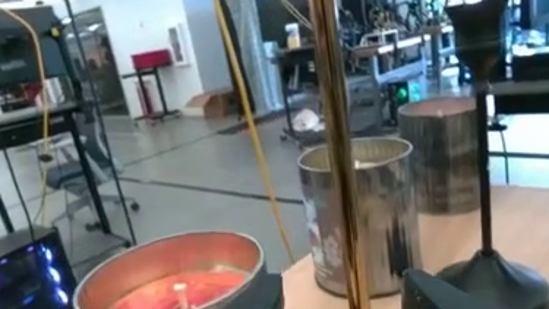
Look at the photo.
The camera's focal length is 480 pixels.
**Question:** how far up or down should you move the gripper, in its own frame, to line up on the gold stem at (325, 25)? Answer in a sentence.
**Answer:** Go 5.7 cm up.

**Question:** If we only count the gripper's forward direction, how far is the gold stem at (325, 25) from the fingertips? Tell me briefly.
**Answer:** Still 1.9 cm.

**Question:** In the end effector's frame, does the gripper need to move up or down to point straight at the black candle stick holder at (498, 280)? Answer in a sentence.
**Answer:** Move down.

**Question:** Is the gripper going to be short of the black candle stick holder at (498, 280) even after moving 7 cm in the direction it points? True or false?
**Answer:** True.

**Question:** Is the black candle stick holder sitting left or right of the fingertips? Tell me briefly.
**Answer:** Should be right.

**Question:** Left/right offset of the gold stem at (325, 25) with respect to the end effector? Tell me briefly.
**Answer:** Close to 0.3 cm left.

